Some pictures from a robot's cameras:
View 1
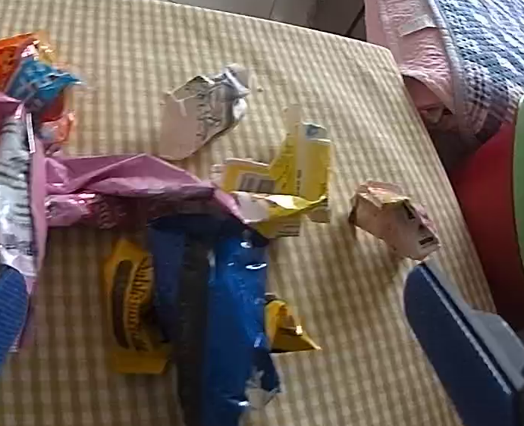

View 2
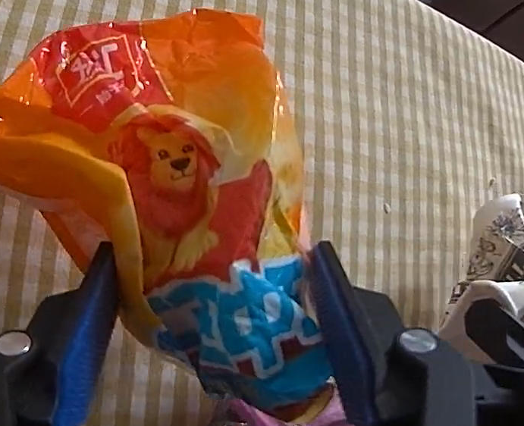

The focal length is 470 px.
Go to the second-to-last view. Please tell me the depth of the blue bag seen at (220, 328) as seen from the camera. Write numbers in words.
twenty-one centimetres

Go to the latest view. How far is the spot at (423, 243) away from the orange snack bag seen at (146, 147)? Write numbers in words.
sixteen centimetres

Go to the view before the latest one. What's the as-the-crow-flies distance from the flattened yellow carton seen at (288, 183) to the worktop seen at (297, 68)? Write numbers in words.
sixteen centimetres

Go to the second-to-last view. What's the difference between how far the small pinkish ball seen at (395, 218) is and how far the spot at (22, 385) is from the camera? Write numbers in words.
twelve centimetres

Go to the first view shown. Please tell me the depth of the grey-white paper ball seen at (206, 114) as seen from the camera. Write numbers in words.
twenty-nine centimetres

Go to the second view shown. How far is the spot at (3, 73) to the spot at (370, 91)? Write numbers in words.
seventeen centimetres

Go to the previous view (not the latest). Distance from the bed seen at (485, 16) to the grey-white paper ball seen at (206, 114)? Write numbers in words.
fifty-six centimetres

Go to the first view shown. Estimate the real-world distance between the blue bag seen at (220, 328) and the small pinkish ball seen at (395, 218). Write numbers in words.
seventeen centimetres

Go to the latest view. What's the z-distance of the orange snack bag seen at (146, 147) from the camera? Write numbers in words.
eleven centimetres

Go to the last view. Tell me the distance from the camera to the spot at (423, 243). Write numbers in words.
twenty-two centimetres

